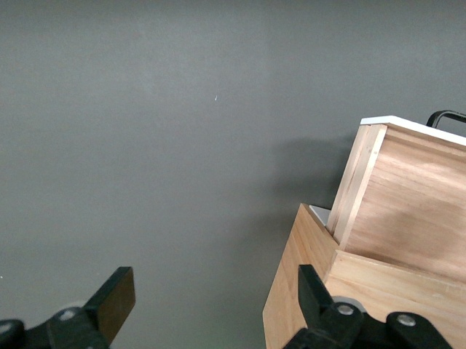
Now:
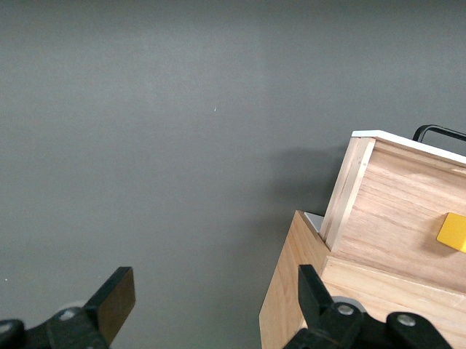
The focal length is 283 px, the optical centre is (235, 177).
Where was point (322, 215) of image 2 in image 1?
[329, 208]
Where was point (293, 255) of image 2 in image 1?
[298, 250]
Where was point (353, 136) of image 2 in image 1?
[362, 123]
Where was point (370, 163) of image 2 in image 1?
[381, 152]
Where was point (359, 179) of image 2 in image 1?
[369, 168]
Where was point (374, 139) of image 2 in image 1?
[386, 125]
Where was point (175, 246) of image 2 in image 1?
[176, 241]
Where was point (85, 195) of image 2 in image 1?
[82, 189]
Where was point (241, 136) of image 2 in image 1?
[243, 126]
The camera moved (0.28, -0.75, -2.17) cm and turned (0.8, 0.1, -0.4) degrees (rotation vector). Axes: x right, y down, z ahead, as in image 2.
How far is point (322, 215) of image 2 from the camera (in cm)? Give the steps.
Match in image 1: (329, 208)
Lens distortion: small
Without the rotation = (329, 208) rotated by (-0.8, -0.1, 0.4) degrees = (328, 213)
Disparity in x = 328 - 322 = 6 px, too small to triangulate
Estimated depth ≈ 57.2 cm
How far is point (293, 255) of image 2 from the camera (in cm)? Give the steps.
Match in image 1: (298, 250)
Lens distortion: small
Without the rotation = (298, 250) rotated by (-0.8, -0.1, 0.4) degrees = (297, 255)
Disparity in x = 297 - 293 = 4 px, too small to triangulate
Estimated depth ≈ 50.5 cm
